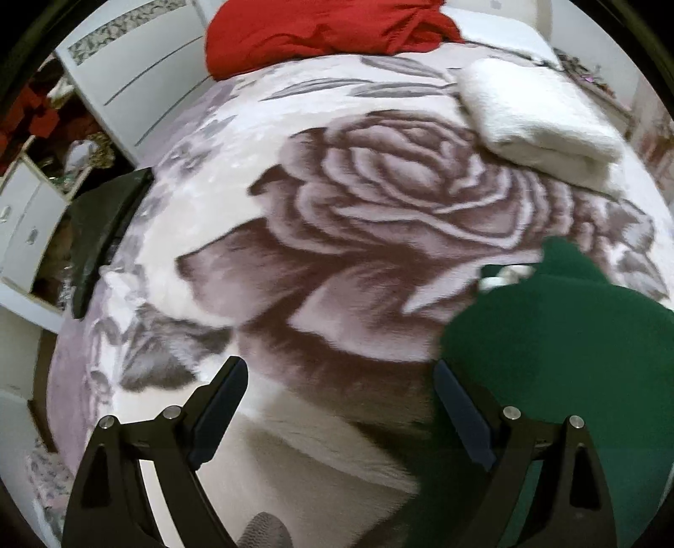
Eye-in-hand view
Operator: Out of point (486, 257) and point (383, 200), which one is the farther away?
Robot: point (383, 200)
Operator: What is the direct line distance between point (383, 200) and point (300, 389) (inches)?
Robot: around 7.4 in
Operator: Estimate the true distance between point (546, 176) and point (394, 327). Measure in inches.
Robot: around 11.8 in
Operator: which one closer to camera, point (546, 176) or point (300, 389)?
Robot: point (300, 389)
